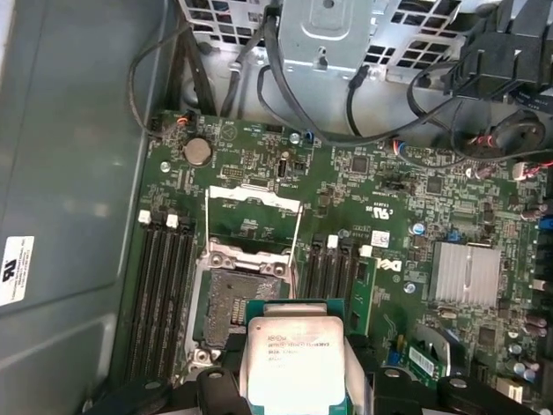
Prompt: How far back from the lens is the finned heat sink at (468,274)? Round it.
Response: 10 inches

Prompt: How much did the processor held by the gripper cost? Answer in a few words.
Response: Can't tell from the photo.

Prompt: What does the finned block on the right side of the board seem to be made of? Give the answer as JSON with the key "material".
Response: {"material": "metal"}

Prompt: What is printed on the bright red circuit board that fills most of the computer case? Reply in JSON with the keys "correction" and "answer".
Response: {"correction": "The circuit board is green, not red.", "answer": "It has small white markings printed on it."}

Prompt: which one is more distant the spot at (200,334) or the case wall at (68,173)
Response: the spot at (200,334)

